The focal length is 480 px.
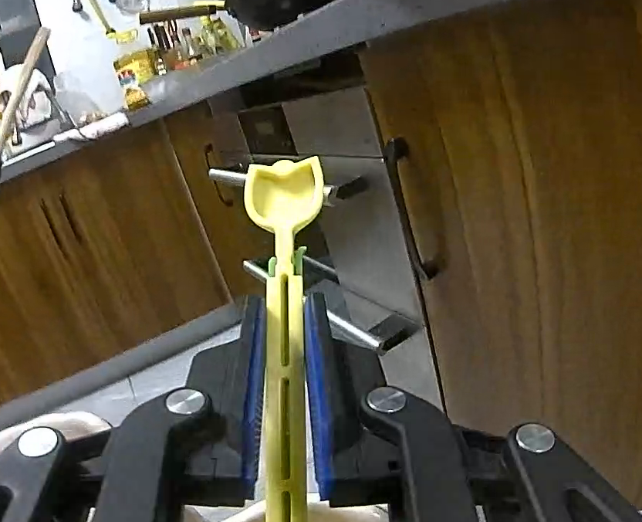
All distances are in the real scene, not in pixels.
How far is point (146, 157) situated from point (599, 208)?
1.301m

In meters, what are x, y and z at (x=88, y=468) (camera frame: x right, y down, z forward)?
(-0.038, 0.037, 0.069)

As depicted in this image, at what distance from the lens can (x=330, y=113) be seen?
52.8 cm

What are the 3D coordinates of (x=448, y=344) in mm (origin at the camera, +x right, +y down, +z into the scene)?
(148, 98, 534)

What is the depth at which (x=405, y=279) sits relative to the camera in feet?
1.810

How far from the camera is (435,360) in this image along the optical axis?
1.901 ft

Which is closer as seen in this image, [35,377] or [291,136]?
[291,136]

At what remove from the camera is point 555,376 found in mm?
392

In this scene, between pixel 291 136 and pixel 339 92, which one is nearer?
pixel 339 92

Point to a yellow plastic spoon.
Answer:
(285, 191)

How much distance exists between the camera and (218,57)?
1484 mm

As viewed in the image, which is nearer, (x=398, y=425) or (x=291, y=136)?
(x=398, y=425)

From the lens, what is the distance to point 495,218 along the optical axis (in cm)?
37.9

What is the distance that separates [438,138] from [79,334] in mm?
1330

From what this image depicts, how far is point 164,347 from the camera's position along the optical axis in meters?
1.507

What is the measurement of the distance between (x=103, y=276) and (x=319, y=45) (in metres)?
1.168

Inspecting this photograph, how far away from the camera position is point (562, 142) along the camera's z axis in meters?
0.284

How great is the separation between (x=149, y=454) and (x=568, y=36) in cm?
29.8
